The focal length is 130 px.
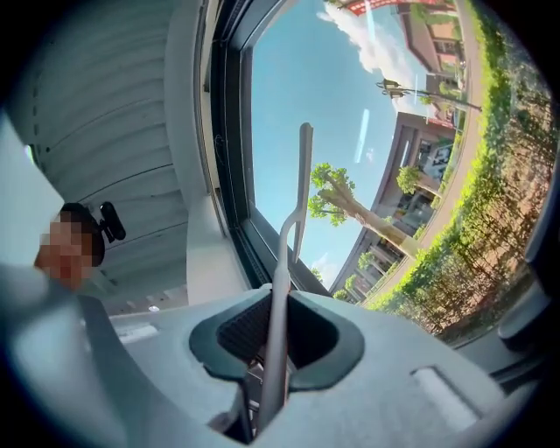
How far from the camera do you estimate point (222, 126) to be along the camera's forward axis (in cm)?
35.7

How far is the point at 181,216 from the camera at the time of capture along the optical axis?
1.319 m

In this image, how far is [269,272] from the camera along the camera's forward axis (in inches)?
16.06

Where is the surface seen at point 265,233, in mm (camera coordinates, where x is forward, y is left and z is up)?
(577, 71, -37)

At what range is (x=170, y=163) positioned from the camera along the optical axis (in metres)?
0.997

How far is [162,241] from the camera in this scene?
130.8 cm

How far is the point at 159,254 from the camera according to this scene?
4.418ft

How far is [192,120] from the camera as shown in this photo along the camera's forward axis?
734mm

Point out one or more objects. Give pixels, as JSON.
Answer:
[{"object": "squeegee", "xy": [286, 262]}]

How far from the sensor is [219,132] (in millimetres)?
372
